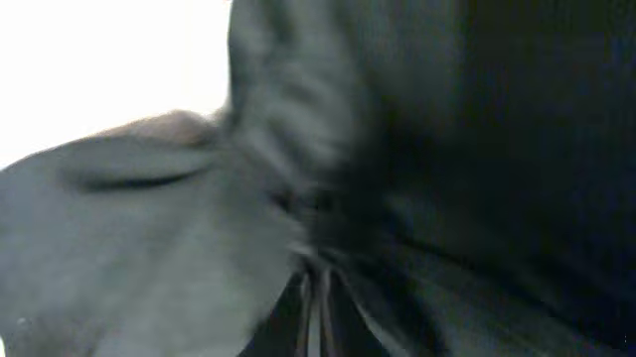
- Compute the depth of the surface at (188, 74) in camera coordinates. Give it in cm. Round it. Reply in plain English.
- From the viewpoint of this photo, the surface at (188, 74) is 15 centimeters away.
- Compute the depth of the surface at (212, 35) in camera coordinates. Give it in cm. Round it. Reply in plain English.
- From the viewpoint of this photo, the surface at (212, 35) is 14 centimeters away.
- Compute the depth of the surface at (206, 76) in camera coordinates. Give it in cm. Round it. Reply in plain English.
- From the viewpoint of this photo, the surface at (206, 76) is 15 centimeters away.
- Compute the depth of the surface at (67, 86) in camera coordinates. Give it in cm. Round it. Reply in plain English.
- From the viewpoint of this photo, the surface at (67, 86) is 15 centimeters away.
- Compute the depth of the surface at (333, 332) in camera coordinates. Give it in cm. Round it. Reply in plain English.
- From the viewpoint of this photo, the surface at (333, 332) is 6 centimeters away.
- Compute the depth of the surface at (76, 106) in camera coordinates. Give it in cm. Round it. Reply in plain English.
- From the viewpoint of this photo, the surface at (76, 106) is 15 centimeters away.
